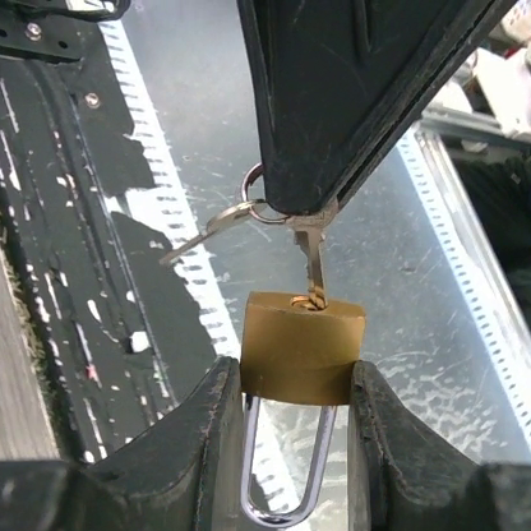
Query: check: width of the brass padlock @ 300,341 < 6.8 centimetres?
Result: yes
